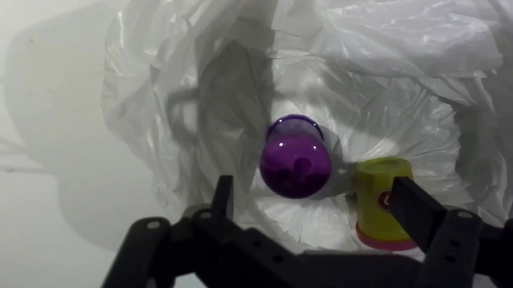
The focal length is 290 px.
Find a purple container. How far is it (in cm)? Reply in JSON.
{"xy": [294, 158], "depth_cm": 18.3}
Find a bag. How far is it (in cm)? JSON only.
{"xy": [378, 66], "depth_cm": 19.0}
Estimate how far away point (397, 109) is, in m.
0.213
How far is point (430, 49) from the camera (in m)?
0.176
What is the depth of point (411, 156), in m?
0.227
